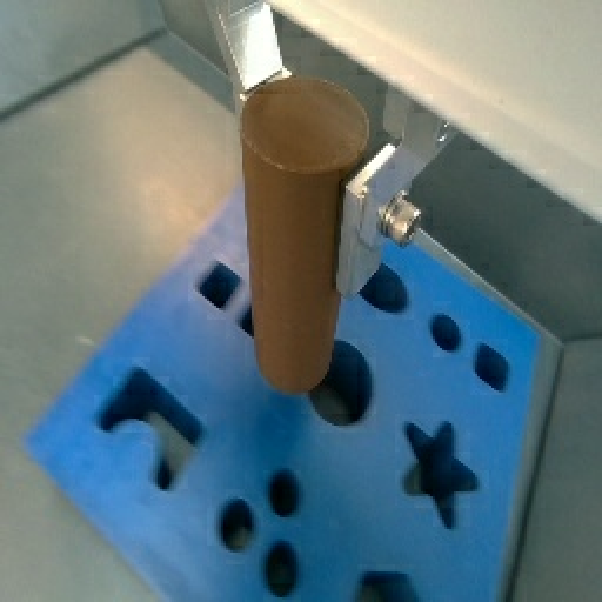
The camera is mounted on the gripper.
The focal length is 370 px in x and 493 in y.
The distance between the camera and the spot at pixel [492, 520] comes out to 20 centimetres.
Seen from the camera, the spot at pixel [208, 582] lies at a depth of 17 centimetres.
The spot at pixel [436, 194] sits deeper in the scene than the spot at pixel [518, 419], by 11 centimetres.
